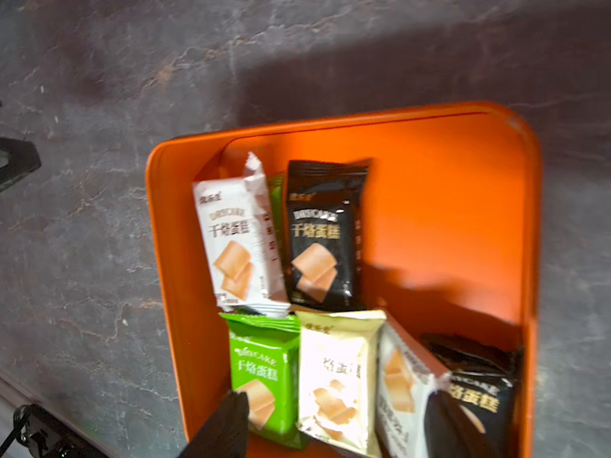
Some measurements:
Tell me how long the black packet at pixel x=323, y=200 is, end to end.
My estimate is 81 millimetres.
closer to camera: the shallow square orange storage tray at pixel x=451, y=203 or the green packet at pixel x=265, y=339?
The shallow square orange storage tray.
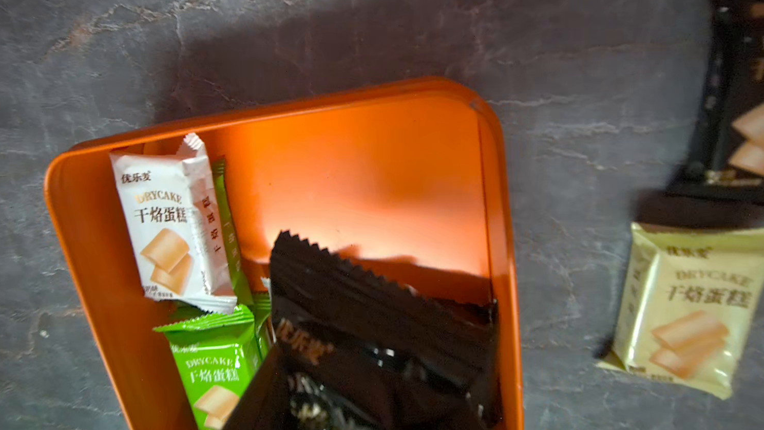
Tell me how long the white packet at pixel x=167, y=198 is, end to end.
My estimate is 76 millimetres.
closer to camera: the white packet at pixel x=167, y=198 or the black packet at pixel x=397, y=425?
The black packet.
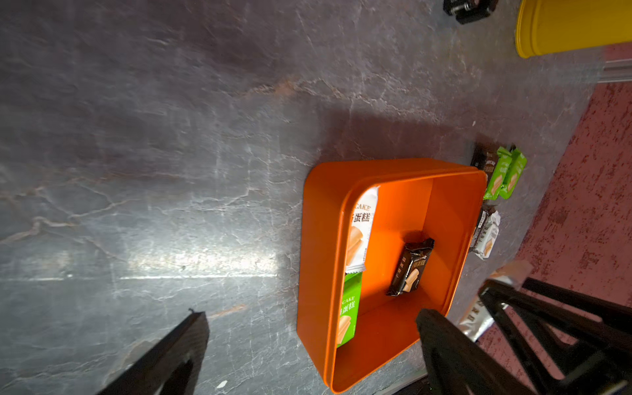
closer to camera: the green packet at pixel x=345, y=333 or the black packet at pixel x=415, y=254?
The green packet.
